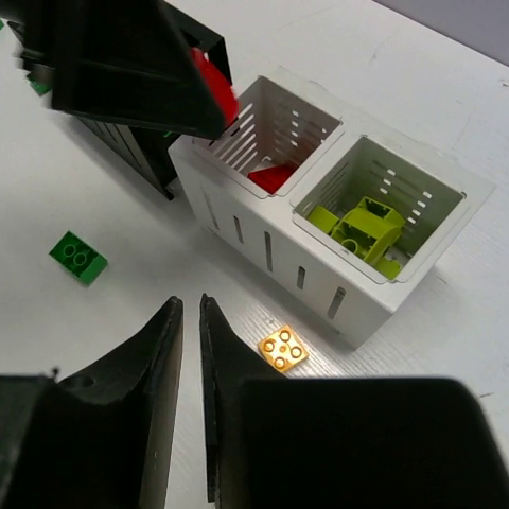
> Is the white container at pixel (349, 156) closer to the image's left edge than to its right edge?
no
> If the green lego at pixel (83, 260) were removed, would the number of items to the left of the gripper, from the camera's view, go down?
yes
